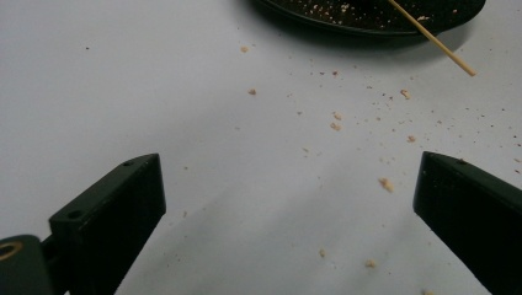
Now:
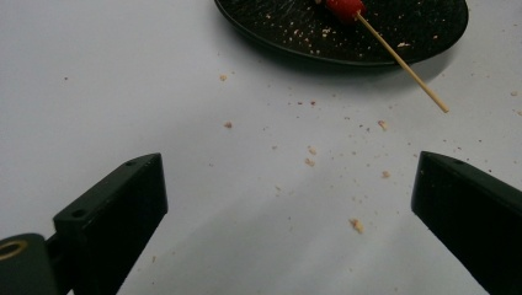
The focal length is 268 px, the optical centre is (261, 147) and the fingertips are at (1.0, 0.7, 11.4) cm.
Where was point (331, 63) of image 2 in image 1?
[354, 32]
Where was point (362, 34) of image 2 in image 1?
[381, 9]
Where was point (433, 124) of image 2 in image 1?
[455, 94]
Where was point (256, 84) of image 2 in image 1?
[277, 55]
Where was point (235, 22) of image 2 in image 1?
out of view
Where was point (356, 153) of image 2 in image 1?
[381, 119]
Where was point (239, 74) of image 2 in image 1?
[260, 46]
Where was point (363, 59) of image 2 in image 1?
[385, 29]
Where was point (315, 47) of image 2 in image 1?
[337, 19]
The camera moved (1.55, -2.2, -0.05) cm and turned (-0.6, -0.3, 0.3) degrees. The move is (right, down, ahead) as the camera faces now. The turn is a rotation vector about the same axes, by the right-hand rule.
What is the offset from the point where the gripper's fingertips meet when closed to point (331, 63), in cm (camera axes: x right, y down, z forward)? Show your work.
Same point in image 1: (354, 32)
Lens distortion: small
Without the rotation = (354, 32) rotated by (0.6, 0.3, -0.3) degrees = (355, 28)
Parallax in y = 28 - 63 = -35 px
Pixels from centre = 28 - 147 = -119 px
Depth = (focal length × move down - pixels from centre × move ahead) / parallax = (268 × (-2.2) - (-119) × (-0.05)) / (-35) = (-589.6 - 5.95) / (-35) = -595.55 / (-35) = 17.0 cm
Right of the camera = (x - centre x) × depth / focal length = (331 - 261) × 17.0 / 268 = 4.4 cm
Down from the camera = (y - centre y) × depth / focal length = (63 - 147) × 17.0 / 268 = -5.3 cm
Offset = (right, down, depth) - fingertips = (4.4, -5.3, 17.0) - (1.0, 0.7, 11.4) = (3.4, -6.0, 5.6) cm
Between the fingers? no
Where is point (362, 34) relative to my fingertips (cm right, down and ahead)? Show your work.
Same point in image 1: (381, 9)
Lens distortion: small
Without the rotation = (381, 9) rotated by (0.6, 0.3, -0.3) degrees = (383, 4)
Parallax in y = 4 - 34 = -30 px
Pixels from centre = 4 - 147 = -143 px
Depth = (focal length × move down - pixels from centre × move ahead) / parallax = (268 × (-2.2) - (-143) × (-0.05)) / (-30) = (-589.6 - 7.15) / (-30) = -596.75 / (-30) = 19.9 cm
Right of the camera = (x - centre x) × depth / focal length = (362 - 261) × 19.9 / 268 = 7.5 cm
Down from the camera = (y - centre y) × depth / focal length = (34 - 147) × 19.9 / 268 = -8.4 cm
Offset = (right, down, depth) - fingertips = (7.5, -8.4, 19.9) - (1.0, 0.7, 11.4) = (6.5, -9.1, 8.5) cm
Between the fingers? no
